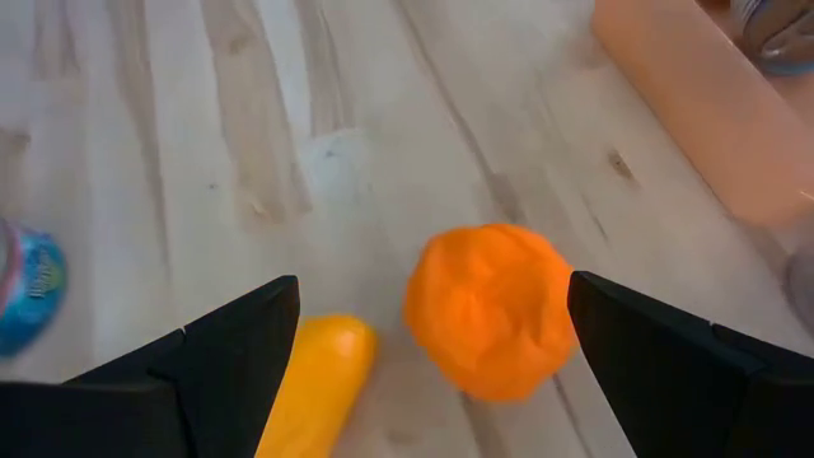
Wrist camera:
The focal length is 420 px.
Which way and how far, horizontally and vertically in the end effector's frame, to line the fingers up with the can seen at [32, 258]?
Move the gripper 21.0 centimeters to the left and 3.8 centimeters down.
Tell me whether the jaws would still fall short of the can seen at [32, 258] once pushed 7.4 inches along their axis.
No
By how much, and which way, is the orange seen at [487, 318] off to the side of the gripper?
Just about 2.1 centimeters to the right.
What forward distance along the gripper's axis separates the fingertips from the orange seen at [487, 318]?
3.7 centimeters ahead.
